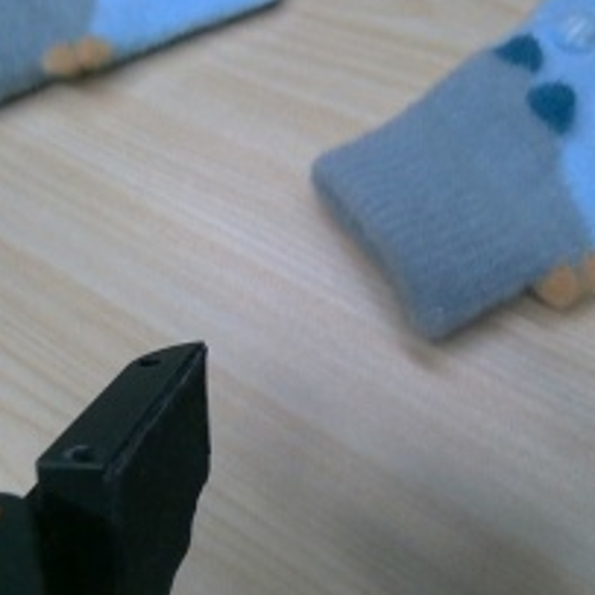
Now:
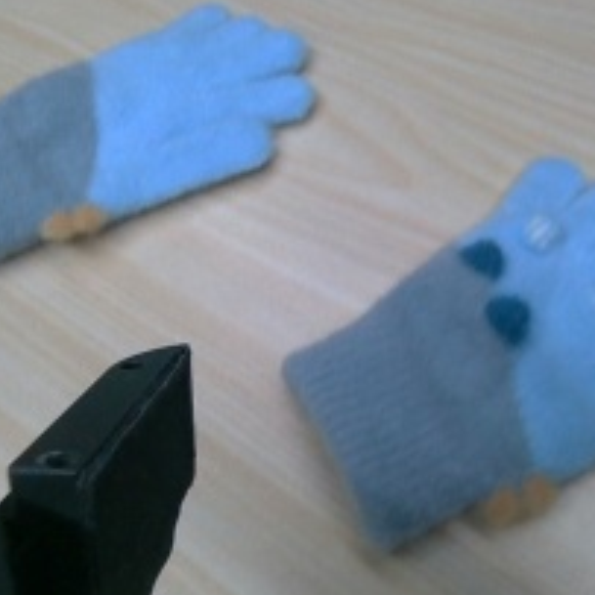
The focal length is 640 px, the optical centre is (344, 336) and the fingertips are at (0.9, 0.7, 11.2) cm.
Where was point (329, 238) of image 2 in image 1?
[350, 65]
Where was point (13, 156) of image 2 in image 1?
out of view
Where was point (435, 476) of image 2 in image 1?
[488, 251]
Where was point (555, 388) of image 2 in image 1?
out of view
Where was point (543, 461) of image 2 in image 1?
out of view
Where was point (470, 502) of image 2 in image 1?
[527, 279]
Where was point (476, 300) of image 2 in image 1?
[516, 91]
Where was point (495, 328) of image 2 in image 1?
[539, 115]
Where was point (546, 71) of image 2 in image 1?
out of view
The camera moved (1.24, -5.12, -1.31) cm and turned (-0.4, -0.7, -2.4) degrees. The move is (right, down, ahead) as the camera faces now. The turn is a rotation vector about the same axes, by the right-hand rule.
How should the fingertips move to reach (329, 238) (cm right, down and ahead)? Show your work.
In image 1: (350, 65)
Lens distortion: small
Without the rotation = (350, 65) rotated by (0.4, 0.7, 2.4) degrees = (369, 60)
Shift in y = 60 - 238 = -178 px
Pixels from centre = 60 - 336 = -276 px
Depth = (focal length × move down - pixels from centre × move ahead) / shift = (640 × (-5.12) - (-276) × (-1.31)) / (-178) = (-3276.8 - 361.56) / (-178) = -3638.36 / (-178) = 20.4 cm
Right of the camera = (x - centre x) × depth / focal length = (329 - 344) × 20.4 / 640 = -0.5 cm
Down from the camera = (y - centre y) × depth / focal length = (238 - 336) × 20.4 / 640 = -3.1 cm
Offset = (right, down, depth) - fingertips = (-0.5, -3.1, 20.4) - (0.9, 0.7, 11.2) = (-1.4, -3.8, 9.2) cm
Between the fingers? no
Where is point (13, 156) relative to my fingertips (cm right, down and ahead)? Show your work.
In image 1: out of view, so can't triangulate
Depth ≈ 20.7 cm
Right of the camera = (x - centre x) × depth / focal length = (13 - 344) × 20.7 / 640 = -10.7 cm
Down from the camera = (y - centre y) × depth / focal length = (156 - 336) × 20.7 / 640 = -5.8 cm
Offset = (right, down, depth) - fingertips = (-10.7, -5.8, 20.7) - (0.9, 0.7, 11.2) = (-11.6, -6.5, 9.5) cm
Between the fingers? no
